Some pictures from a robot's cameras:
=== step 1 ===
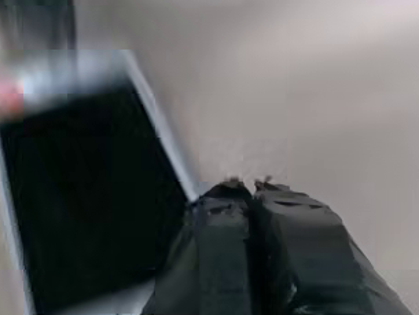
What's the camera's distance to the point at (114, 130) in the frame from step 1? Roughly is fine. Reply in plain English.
From the lens, the point at (114, 130) in the frame from step 1 is about 19cm away.
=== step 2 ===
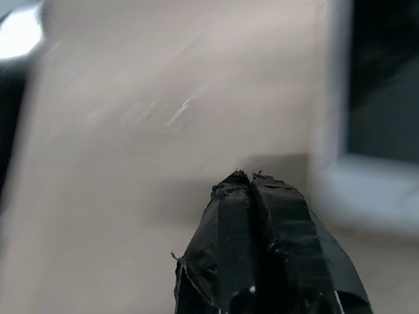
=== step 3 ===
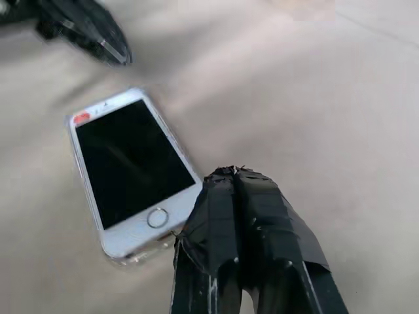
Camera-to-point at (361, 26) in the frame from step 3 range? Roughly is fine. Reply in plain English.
The point at (361, 26) in the frame from step 3 sits 22cm from the camera.
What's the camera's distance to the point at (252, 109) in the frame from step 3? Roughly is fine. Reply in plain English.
The distance between the camera and the point at (252, 109) in the frame from step 3 comes out to 18cm.
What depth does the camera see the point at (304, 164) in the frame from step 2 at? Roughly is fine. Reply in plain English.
From the lens, the point at (304, 164) in the frame from step 2 is about 10cm away.
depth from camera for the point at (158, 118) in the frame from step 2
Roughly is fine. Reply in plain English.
The point at (158, 118) in the frame from step 2 appears at a camera distance of 12cm.
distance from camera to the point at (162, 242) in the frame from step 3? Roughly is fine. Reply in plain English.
Measured from the camera, the point at (162, 242) in the frame from step 3 is 13cm away.
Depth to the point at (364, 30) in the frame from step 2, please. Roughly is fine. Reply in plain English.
Measured from the camera, the point at (364, 30) in the frame from step 2 is 11cm away.
